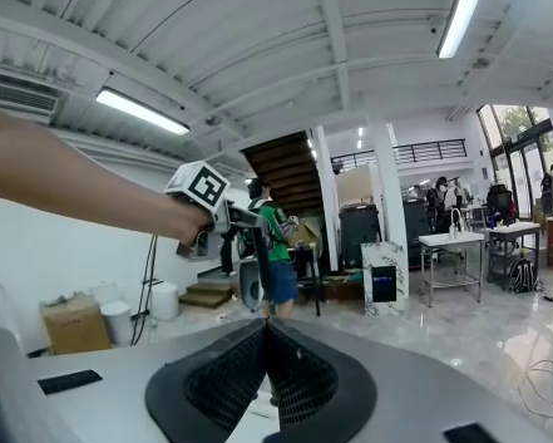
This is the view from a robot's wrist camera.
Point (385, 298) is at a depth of 1.96 m.
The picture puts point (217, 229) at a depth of 0.31 m.
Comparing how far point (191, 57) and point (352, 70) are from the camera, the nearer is point (191, 57).
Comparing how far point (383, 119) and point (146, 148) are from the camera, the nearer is point (383, 119).
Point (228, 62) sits 1.64 m from the camera.
